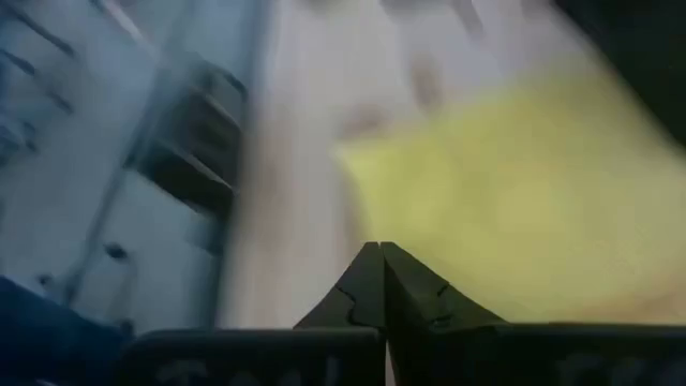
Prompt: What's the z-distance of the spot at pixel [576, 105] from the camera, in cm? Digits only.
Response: 13.0

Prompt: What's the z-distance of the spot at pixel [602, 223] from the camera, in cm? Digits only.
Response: 10.6

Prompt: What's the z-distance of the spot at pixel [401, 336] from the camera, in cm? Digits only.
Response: 7.8

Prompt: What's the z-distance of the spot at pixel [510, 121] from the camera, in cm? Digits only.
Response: 13.9

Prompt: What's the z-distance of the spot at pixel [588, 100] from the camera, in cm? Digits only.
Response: 12.9

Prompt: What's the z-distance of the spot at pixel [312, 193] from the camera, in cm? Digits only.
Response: 17.2

